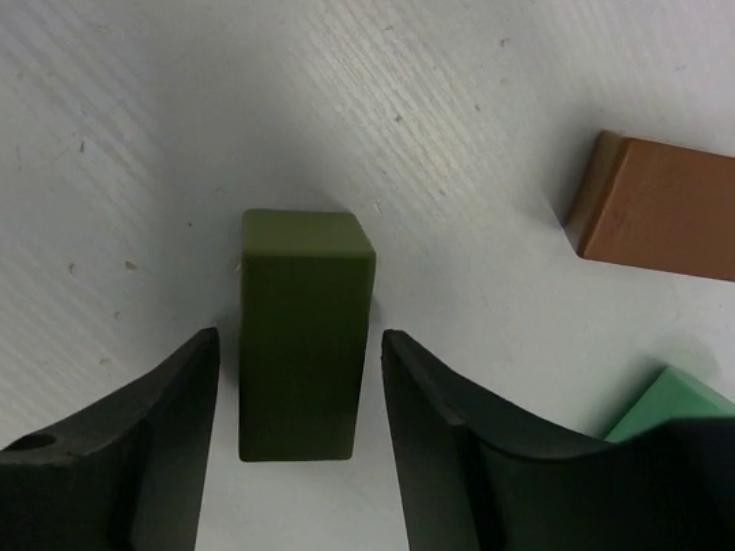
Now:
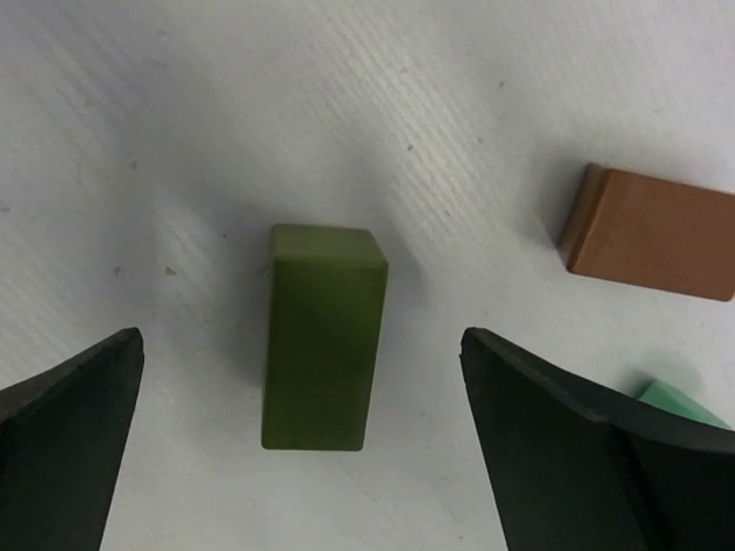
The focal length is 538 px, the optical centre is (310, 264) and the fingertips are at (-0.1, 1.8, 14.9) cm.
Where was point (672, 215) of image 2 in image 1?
[698, 189]
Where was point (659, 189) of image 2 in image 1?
[681, 159]
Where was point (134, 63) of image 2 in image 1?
[72, 26]
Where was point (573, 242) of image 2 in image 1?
[585, 223]
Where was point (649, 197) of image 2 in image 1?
[671, 169]
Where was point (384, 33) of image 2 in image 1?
out of view
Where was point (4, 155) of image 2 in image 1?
out of view
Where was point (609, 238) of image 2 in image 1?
[625, 217]
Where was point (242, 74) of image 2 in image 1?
[201, 36]
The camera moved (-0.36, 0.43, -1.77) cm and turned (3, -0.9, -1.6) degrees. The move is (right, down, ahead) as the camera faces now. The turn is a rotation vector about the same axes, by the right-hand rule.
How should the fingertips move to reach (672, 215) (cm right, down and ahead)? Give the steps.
In image 1: (698, 189)
Lens distortion: small
Corrected for the turn = (698, 189) rotated by (-3, 0.9, 1.6) degrees = (710, 228)
Parallax in x = 710 - 672 = 38 px
Pixels from centre = 710 - 310 = 400 px
Depth = (focal length * move right - pixels from centre * move ahead) / parallax = (538 * (-0.36) - 400 * (-1.77)) / 38 = (-193.68 - (-708)) / 38 = 514.32 / 38 = 13.5 cm
Right of the camera = (x - centre x) * depth / focal length = (672 - 310) * 13.5 / 538 = 9.1 cm
Down from the camera = (y - centre y) * depth / focal length = (215 - 264) * 13.5 / 538 = -1.2 cm
Offset = (right, down, depth) - fingertips = (9.1, -1.2, 13.5) - (-0.1, 1.8, 14.9) = (9.2, -3.0, -1.4) cm
Between the fingers? no
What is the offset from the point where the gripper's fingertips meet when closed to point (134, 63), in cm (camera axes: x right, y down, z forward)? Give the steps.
In image 1: (72, 26)
Lens distortion: small
Corrected for the turn = (72, 26) rotated by (-3, 0.9, 1.6) degrees = (93, 54)
Parallax in x = 93 - 134 = -41 px
Pixels from centre = 93 - 310 = -217 px
Depth = (focal length * move right - pixels from centre * move ahead) / parallax = (538 * (-0.36) - (-217) * (-1.77)) / (-41) = (-193.68 - 384.09) / (-41) = -577.77 / (-41) = 14.1 cm
Right of the camera = (x - centre x) * depth / focal length = (134 - 310) * 14.1 / 538 = -4.6 cm
Down from the camera = (y - centre y) * depth / focal length = (63 - 264) * 14.1 / 538 = -5.3 cm
Offset = (right, down, depth) - fingertips = (-4.6, -5.3, 14.1) - (-0.1, 1.8, 14.9) = (-4.5, -7.1, -0.8) cm
Between the fingers? no
